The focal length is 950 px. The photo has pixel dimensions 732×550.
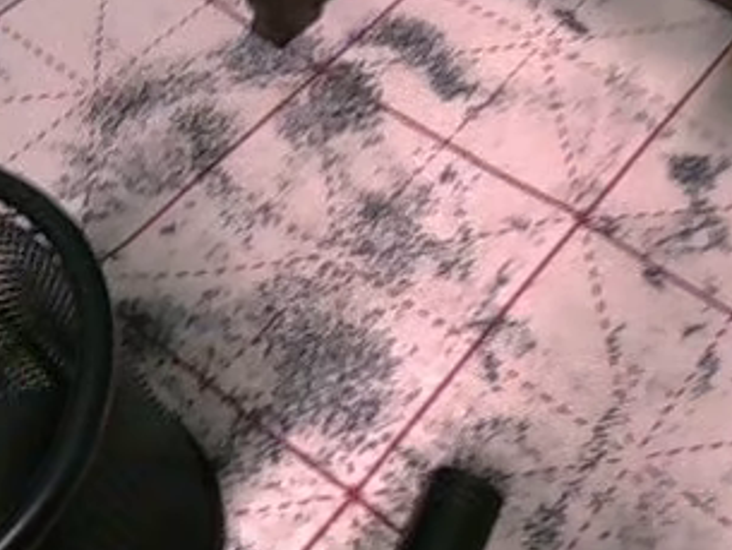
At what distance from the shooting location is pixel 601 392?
0.782 ft

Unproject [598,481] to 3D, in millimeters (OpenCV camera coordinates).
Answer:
(57, 51, 227)

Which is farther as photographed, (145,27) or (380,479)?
(145,27)

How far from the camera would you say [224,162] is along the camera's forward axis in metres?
0.289

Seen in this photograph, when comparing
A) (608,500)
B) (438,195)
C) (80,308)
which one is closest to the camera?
(80,308)

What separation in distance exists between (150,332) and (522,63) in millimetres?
140

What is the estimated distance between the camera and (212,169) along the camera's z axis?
0.288 m

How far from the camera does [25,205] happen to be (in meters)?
0.166

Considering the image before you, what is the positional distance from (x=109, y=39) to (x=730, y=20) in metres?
0.202

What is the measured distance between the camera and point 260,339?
0.841 feet

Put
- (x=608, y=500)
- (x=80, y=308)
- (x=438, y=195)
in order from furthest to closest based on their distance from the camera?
(x=438, y=195) > (x=608, y=500) > (x=80, y=308)

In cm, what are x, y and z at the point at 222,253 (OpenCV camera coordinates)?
(-4.0, -0.6, 27.2)

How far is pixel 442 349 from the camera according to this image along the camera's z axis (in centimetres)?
24.9

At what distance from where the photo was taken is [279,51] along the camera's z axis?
0.310 metres

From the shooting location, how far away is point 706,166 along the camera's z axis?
0.272 m

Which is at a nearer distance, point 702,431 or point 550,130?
point 702,431

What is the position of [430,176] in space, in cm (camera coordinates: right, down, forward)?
(1.9, -2.9, 27.9)

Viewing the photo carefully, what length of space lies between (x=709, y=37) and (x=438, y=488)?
17.8 centimetres

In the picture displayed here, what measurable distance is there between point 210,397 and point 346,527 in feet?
0.165

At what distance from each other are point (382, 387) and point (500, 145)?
0.085 metres

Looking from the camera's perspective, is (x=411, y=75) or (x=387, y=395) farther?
(x=411, y=75)

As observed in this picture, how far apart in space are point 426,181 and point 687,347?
89 mm

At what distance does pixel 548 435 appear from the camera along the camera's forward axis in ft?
0.768
